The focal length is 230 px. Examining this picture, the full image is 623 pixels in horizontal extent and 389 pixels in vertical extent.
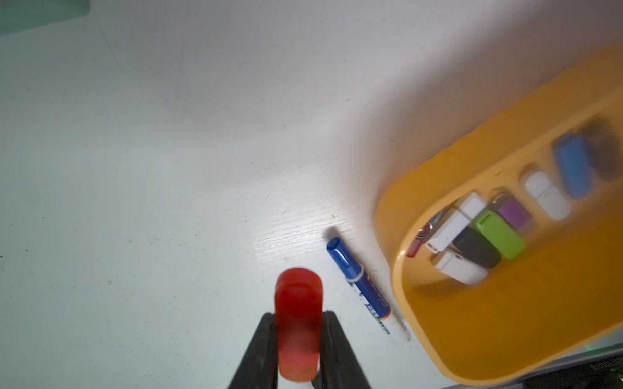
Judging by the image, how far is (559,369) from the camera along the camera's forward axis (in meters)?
0.29

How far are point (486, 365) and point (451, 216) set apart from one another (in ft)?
0.35

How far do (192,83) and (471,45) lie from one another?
0.603 ft

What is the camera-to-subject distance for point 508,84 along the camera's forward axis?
0.536ft

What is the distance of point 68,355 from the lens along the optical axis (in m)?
0.21

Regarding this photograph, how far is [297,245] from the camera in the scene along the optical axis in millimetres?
198

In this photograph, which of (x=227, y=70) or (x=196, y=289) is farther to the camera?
(x=196, y=289)

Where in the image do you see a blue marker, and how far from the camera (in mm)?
[359,285], 196 mm

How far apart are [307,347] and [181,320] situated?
183 mm

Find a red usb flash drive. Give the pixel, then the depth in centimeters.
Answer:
(299, 309), 8.2 centimeters

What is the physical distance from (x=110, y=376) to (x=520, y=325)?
1.258 feet

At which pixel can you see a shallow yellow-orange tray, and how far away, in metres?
(511,327), 0.194 metres

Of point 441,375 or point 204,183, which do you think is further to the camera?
point 441,375

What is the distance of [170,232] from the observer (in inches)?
7.18

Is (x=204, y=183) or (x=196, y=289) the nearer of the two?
(x=204, y=183)

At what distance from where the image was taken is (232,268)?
199mm

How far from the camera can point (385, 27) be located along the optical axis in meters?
0.15

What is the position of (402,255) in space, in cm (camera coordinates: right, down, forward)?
(4.9, 3.1, 12.8)

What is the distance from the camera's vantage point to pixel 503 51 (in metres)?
0.16

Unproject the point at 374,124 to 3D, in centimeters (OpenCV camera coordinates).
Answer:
(4.5, -4.7, 16.7)
